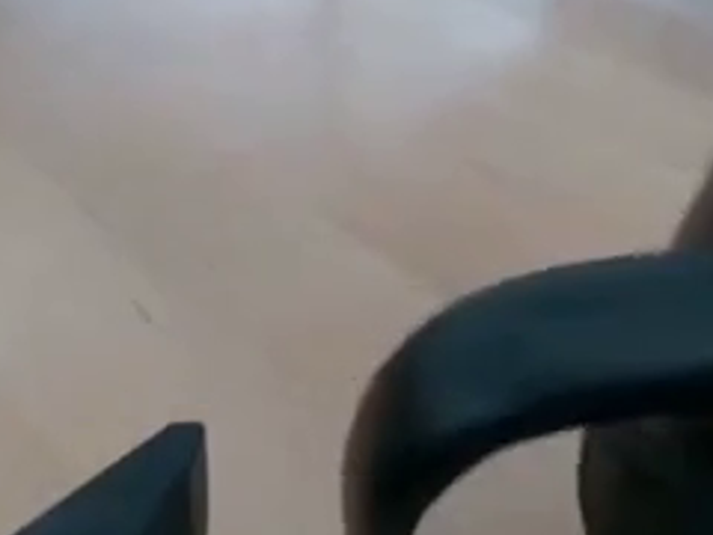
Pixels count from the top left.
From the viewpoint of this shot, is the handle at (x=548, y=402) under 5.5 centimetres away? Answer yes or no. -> No
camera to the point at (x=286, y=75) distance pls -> 32.4 centimetres
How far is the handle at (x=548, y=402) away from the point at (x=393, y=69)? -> 26.2 centimetres
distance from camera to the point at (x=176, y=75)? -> 32.2 centimetres
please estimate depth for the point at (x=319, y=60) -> 33.3 centimetres
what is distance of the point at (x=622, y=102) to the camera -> 31.2 centimetres
